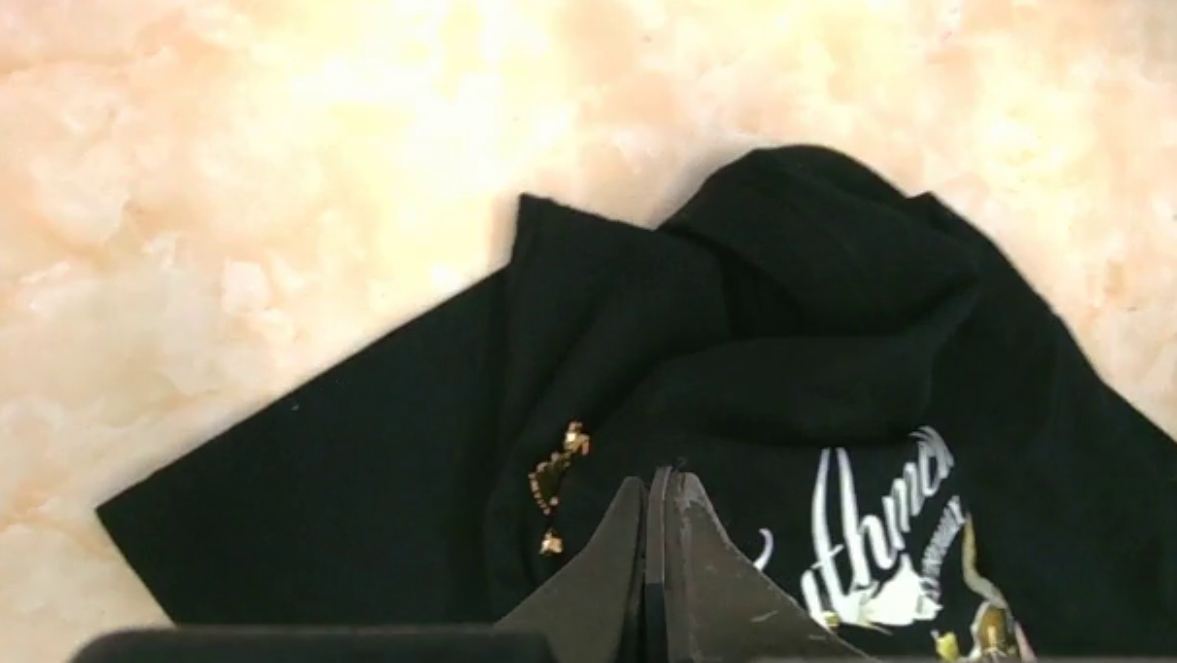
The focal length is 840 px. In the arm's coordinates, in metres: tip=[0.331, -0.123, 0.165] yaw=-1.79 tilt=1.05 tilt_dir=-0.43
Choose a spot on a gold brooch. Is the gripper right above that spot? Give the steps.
Gold brooch: at (548, 473)
Spot straight below the gripper: (522, 500)
Gap right in the picture ≈ 0.007 m
Gap up in the picture ≈ 0.008 m
Picture right, in the arm's axes = (cos(yaw), sin(yaw)) = (cos(-1.79), sin(-1.79)) = (-0.217, -0.976)
Picture up, in the arm's axes = (-sin(yaw), cos(yaw)) = (0.976, -0.217)
Move = gap right × picture right + gap up × picture up = 0.007 × (-0.217, -0.976) + 0.008 × (0.976, -0.217) = (0.006, -0.009) m
Target = tip + move = (0.331, -0.123) + (0.006, -0.009) = (0.337, -0.132) m
Length of the move = √(0.006² + (-0.009)²) = 0.011 m
Lined up (within 0.02 m)? 0.011 < 0.02, so yes
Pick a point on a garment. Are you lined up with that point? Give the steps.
Garment: at (805, 347)
Spot straight below the gripper: (522, 500)
Gap right in the picture ≈ 0.083 m
Gap up in the picture ≈ 0.048 m
Picture right, in the arm's axes = (cos(yaw), sin(yaw)) = (cos(-1.79), sin(-1.79)) = (-0.217, -0.976)
Picture up, in the arm's axes = (-sin(yaw), cos(yaw)) = (0.976, -0.217)
Move = gap right × picture right + gap up × picture up = 0.083 × (-0.217, -0.976) + 0.048 × (0.976, -0.217) = (0.029, -0.091) m
Target = tip + move = (0.331, -0.123) + (0.029, -0.091) = (0.360, -0.214) m
Length of the move = √(0.029² + (-0.091)²) = 0.096 m
Lined up (within 0.02 m)? 0.096 ≥ 0.02, so no
